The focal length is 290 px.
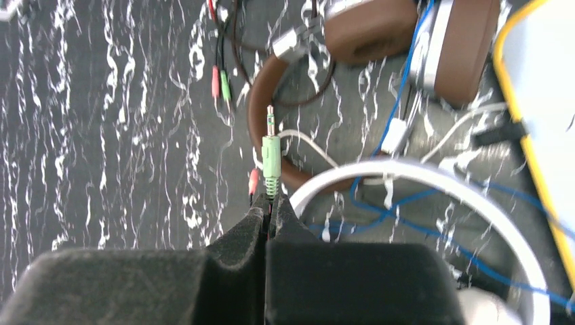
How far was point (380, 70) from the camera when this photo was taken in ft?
0.903

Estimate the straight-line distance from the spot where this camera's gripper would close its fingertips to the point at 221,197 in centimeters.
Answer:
22.5

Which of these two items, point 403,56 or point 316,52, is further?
point 316,52

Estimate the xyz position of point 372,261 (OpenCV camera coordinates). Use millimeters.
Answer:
(9, 11, 32)

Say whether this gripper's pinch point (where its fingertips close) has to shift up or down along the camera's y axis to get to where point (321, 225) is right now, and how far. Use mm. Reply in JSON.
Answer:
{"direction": "down", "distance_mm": 44}

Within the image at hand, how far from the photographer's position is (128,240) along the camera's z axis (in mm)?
439

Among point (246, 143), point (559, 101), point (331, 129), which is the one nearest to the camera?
point (559, 101)

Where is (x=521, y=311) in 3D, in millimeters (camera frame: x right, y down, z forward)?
(176, 111, 220)

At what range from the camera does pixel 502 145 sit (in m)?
0.235

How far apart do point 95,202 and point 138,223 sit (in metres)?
0.107

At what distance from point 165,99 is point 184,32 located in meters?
0.091

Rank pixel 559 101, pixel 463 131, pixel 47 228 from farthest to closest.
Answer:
pixel 47 228 > pixel 463 131 > pixel 559 101

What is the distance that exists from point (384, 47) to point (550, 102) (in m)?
0.120

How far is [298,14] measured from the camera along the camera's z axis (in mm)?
310

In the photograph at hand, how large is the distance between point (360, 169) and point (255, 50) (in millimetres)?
196

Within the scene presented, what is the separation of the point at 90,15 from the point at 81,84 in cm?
10.9

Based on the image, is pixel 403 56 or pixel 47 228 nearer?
pixel 403 56

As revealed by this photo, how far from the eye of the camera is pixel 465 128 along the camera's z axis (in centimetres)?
24.6

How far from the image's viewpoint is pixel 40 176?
0.544 m

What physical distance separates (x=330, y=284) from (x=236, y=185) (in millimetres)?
326

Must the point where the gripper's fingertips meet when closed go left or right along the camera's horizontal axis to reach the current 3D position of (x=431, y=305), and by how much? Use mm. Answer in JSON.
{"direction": "right", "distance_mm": 22}

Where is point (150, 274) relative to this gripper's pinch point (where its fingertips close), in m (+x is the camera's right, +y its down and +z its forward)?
(-0.007, -0.006, -0.118)

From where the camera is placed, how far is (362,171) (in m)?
0.217

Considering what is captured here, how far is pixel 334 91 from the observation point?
29.5cm

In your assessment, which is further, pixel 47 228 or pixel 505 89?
pixel 47 228

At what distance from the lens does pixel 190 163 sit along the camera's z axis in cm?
38.1

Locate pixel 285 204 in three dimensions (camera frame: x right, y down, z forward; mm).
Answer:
(-1, 17, 124)
